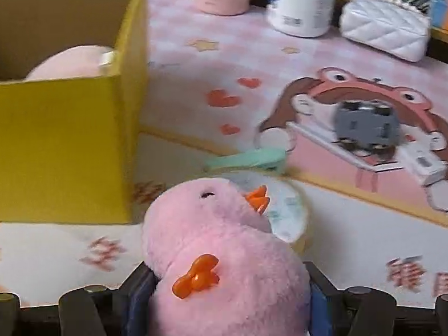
<question>I'm about to grab the grey toy car. How wide is it?
A. 16.1cm
B. 24.8cm
C. 10.4cm
D. 6.8cm</question>
<answer>D</answer>
<question>Estimate how far the white quilted purse at [386, 28] lies from the grey toy car at [366, 125] in the physical scene.
A. 45.8cm
B. 23.5cm</question>
<answer>B</answer>
<question>Is the white quilted purse nearer to the camera than the grey toy car, or the other way round?
A. the white quilted purse
B. the grey toy car</question>
<answer>B</answer>
<question>Where along the depth axis is the pink plush duck, counting from the camera?
A. 18.2cm
B. 3.5cm
C. 10.5cm
D. 6.1cm</question>
<answer>C</answer>
